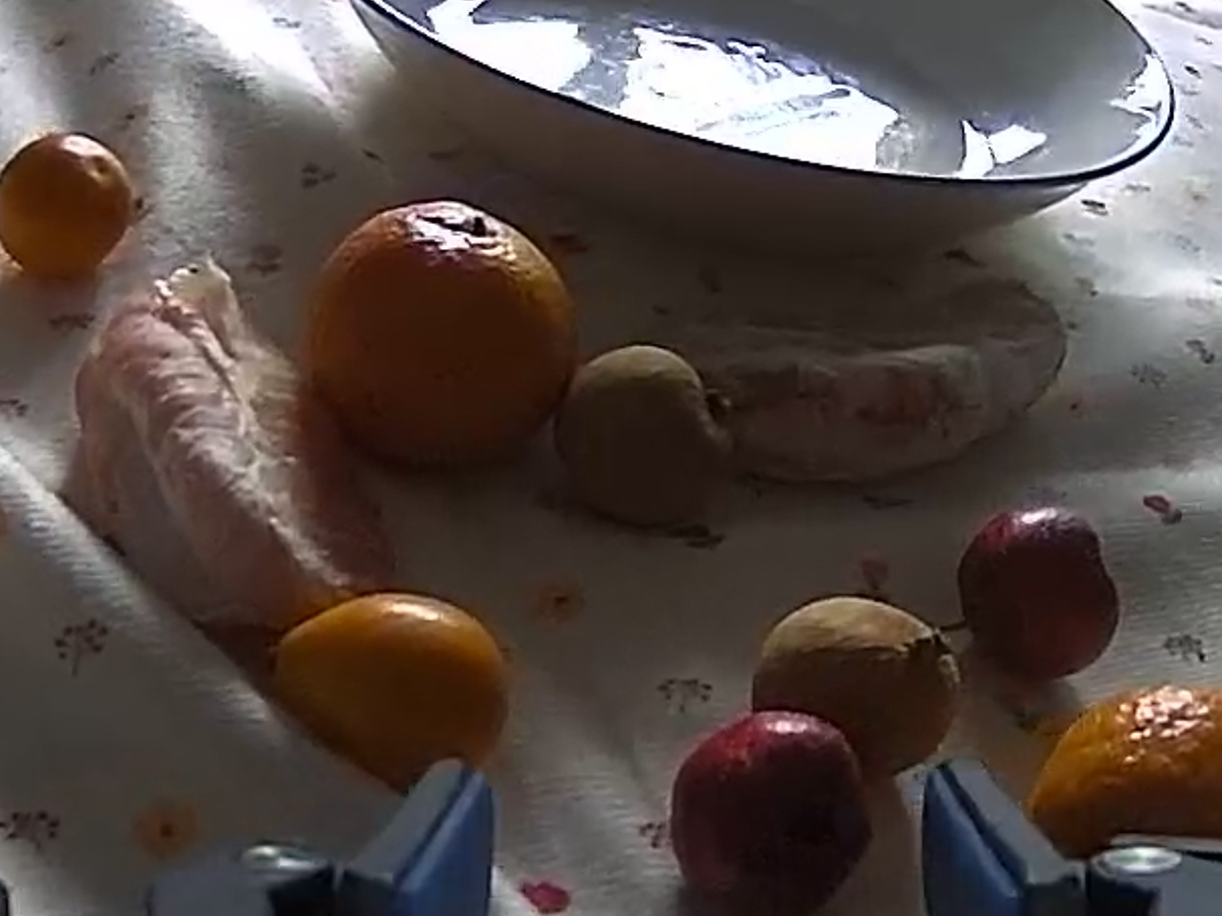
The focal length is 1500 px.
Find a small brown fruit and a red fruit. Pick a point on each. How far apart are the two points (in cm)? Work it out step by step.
Small brown fruit: pixel (848, 661), depth ~ 18.7 cm
Red fruit: pixel (770, 824), depth ~ 17.2 cm
Difference across the image ~ 2.0 cm
Depth difference = 18.7 - 17.2 = 1.5 cm
Straight-line distance = sqrt(difference across the image**2 + depth difference**2) = sqrt(2.0**2 + 1.5**2) = 2.5 cm
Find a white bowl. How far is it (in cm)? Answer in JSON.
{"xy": [713, 35], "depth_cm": 37.5}
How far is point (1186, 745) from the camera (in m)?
0.162
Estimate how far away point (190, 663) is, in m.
0.175
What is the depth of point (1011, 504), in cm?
25.6
